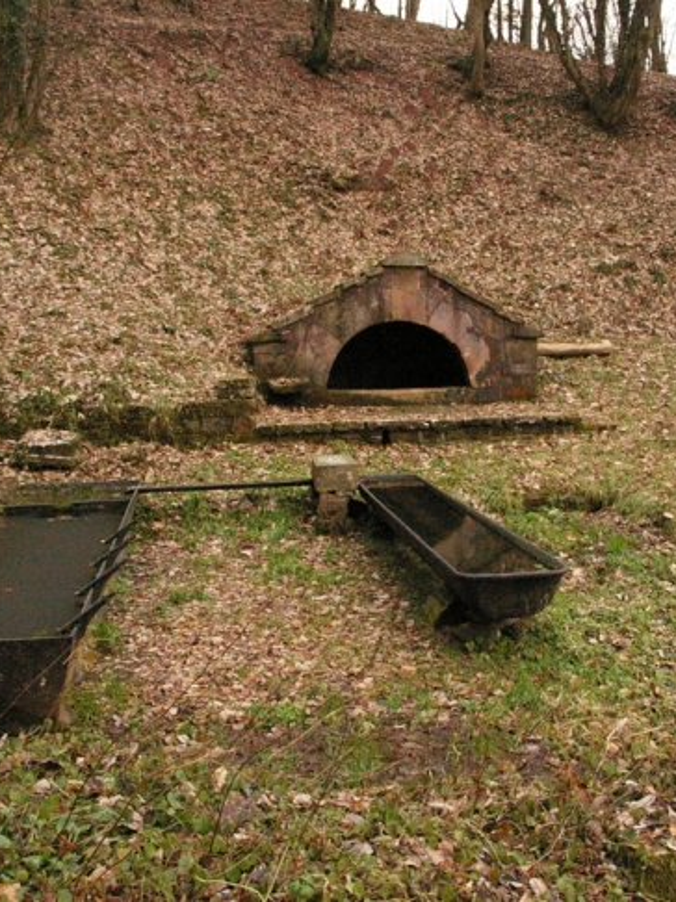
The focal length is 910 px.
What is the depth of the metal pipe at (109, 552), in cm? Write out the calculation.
Edge pixels: (93, 566), (130, 537)
Physical size ≈ 36.4 cm
Size in the image = √((130 − 93)² + (566 − 537)²) = 47 px
Depth = focal length × physical size / size in the image = 910 × 36.4 / 47 = 704.8 cm
